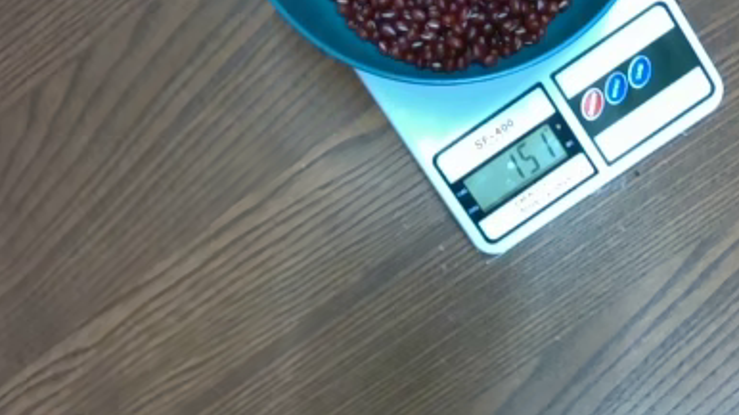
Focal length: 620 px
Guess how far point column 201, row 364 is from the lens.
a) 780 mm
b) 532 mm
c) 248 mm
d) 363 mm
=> d) 363 mm
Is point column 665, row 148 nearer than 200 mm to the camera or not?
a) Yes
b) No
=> b) No
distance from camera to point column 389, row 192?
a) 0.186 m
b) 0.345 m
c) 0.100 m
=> b) 0.345 m
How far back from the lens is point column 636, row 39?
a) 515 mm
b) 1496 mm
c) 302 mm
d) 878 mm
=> c) 302 mm
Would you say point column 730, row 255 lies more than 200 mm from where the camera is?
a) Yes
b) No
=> a) Yes
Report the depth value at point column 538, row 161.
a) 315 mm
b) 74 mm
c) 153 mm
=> a) 315 mm
